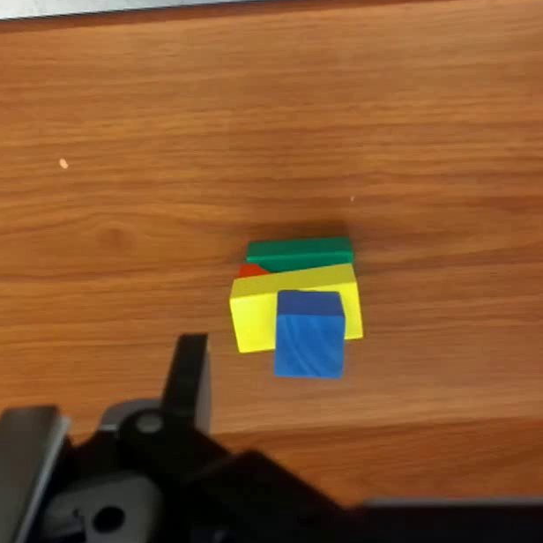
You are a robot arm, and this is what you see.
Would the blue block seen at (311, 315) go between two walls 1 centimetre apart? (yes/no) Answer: No.
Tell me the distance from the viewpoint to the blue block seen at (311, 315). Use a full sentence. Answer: The camera is separated from the blue block seen at (311, 315) by 26 centimetres.
